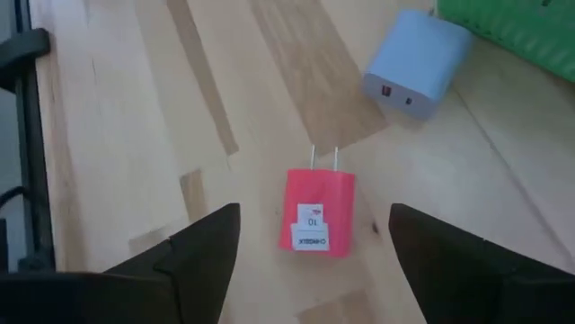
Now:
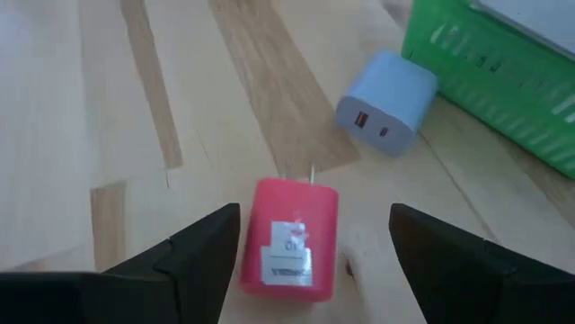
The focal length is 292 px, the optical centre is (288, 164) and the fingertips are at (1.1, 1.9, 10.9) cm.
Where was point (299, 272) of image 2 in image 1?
[319, 241]
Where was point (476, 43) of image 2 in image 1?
out of view
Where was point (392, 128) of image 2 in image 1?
[415, 98]
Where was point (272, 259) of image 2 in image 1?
[299, 232]
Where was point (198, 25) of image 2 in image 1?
[234, 12]
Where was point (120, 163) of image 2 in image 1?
[194, 154]
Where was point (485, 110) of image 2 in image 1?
[535, 52]
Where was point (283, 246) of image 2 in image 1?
[307, 222]
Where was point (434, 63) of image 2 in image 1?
[472, 7]
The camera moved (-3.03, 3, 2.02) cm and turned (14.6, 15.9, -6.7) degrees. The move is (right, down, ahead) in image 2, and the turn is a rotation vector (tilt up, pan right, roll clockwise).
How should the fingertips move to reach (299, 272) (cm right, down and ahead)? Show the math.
Same point in image 1: (319, 241)
Lens distortion: small
Without the rotation = (319, 241) rotated by (-14.6, -15.9, 6.7) degrees = (221, 329)
Disparity in x = 221 − 299 = -78 px
Pixels from centre = 221 − 288 = -67 px
Depth = (focal length × move right − pixels from centre × move ahead) / disparity = (292 × (-3.03) − (-67) × 2.02) / (-78) = (-884.76 − (-135.34)) / (-78) = -749.42 / (-78) = 9.6 cm
Right of the camera = (x − centre x) × depth / focal length = (299 − 288) × 9.6 / 292 = 0.4 cm
Down from the camera = (y − centre y) × depth / focal length = (272 − 164) × 9.6 / 292 = 3.6 cm
Offset = (right, down, depth) − fingertips = (0.4, 3.6, 9.6) − (1.1, 1.9, 10.9) = (-0.7, 1.7, -1.3) cm
Between the fingers? maybe
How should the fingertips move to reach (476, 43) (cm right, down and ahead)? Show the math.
Same point in image 1: out of view, so can't triangulate
Estimated depth ≈ 14.9 cm
Right of the camera = (x − centre x) × depth / focal length = (476 − 288) × 14.9 / 292 = 9.6 cm
Down from the camera = (y − centre y) × depth / focal length = (43 − 164) × 14.9 / 292 = -6.2 cm
Offset = (right, down, depth) − fingertips = (9.6, -6.2, 14.9) − (1.1, 1.9, 10.9) = (8.5, -8.1, 4.0) cm
Between the fingers? no
